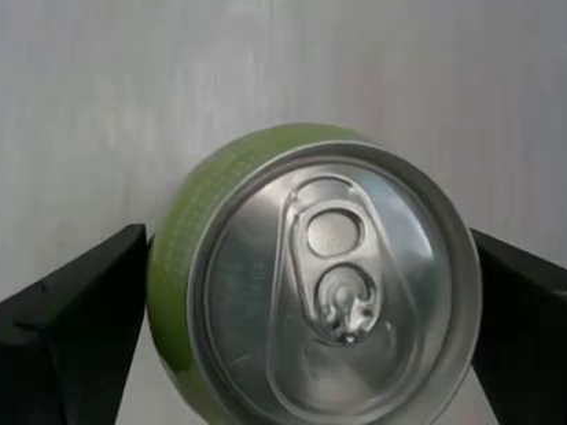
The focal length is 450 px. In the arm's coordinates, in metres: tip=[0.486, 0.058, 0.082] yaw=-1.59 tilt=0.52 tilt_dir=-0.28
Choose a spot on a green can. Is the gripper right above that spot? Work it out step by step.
Green can: pixel (309, 276)
Where the gripper would land: (296, 254)
Gap right in the image: about -0.004 m
Gap up in the image: about -0.004 m
Image right, in the arm's axes = (cos(yaw), sin(yaw)) = (cos(-1.59), sin(-1.59)) = (-0.019, -1.000)
Image up, in the arm's axes = (-sin(yaw), cos(yaw)) = (1.000, -0.019)
Move = gap right * image right + gap up * image up = -0.004 * (-0.019, -1.000) + (-0.004) * (1.000, -0.019) = (-0.004, 0.004) m
Target = tip + move = (0.486, 0.058) + (-0.004, 0.004) = (0.482, 0.062) m
Distance to move = sqrt((-0.004)^2 + 0.004^2) = 0.006 m
Lined up (within 0.02 m)? 0.006 < 0.02, so yes
